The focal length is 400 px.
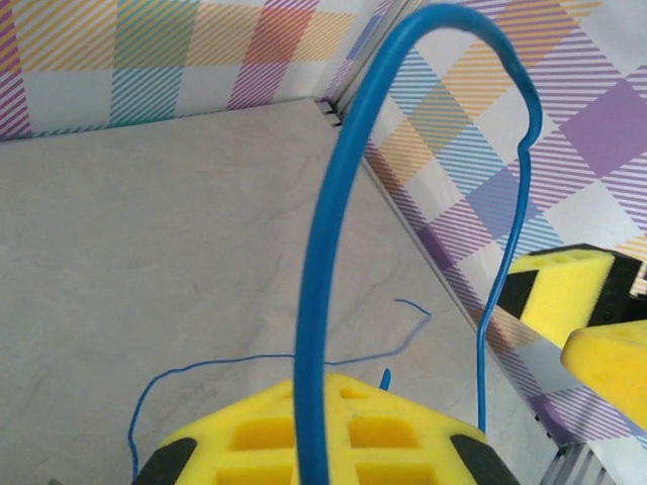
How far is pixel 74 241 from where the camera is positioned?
418 millimetres

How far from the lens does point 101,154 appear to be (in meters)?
0.479

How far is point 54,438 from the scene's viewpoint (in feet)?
1.102

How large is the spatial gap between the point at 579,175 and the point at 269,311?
0.458 metres

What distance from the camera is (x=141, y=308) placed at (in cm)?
41.8

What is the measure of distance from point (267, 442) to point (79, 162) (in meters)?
0.491

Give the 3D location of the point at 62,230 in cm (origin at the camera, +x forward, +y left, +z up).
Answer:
(41.7, 27.1, 1.4)

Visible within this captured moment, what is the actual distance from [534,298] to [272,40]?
50.0 cm

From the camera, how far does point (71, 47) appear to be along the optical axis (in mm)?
401

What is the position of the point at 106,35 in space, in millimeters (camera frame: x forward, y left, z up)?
(410, 220, 217)

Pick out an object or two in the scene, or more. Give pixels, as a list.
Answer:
- thin blue cable (321, 254)

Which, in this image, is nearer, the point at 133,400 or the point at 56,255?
the point at 133,400

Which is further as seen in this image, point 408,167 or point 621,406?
point 408,167

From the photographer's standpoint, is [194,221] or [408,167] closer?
[194,221]

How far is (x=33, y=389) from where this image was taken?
34.5 cm

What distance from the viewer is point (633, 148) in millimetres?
489

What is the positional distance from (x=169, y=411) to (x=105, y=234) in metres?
0.202

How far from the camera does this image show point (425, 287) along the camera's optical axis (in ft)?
2.081
